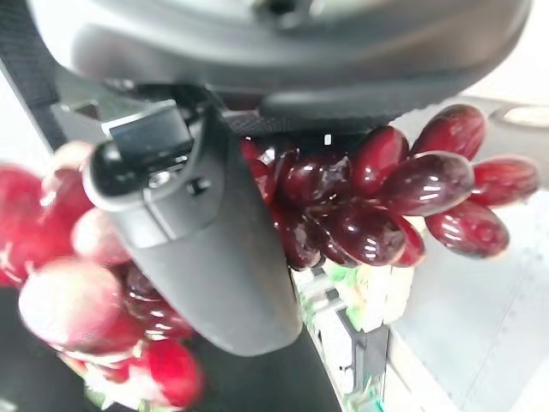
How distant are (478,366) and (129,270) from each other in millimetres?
791

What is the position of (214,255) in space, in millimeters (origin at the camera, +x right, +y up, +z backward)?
(-14, -10, -62)

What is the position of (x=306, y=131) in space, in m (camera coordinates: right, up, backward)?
(0.013, 0.032, -0.101)

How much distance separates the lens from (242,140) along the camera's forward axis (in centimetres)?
10.6

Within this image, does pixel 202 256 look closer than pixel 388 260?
Yes

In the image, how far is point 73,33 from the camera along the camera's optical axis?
3.7cm

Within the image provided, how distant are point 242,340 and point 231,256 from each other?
3.2 cm

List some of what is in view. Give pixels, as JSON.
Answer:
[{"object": "grapes", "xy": [386, 197]}]

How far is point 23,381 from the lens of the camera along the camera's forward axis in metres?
0.163

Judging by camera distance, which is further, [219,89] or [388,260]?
[388,260]

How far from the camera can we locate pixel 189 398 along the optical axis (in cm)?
13.2

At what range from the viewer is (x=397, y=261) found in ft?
0.377

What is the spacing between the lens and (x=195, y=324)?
7.2 centimetres

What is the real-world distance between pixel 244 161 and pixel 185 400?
13.1cm

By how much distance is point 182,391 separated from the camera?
12.8cm

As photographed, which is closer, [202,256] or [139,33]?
[139,33]

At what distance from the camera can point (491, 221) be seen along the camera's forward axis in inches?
4.06

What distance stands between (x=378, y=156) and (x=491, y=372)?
0.732m
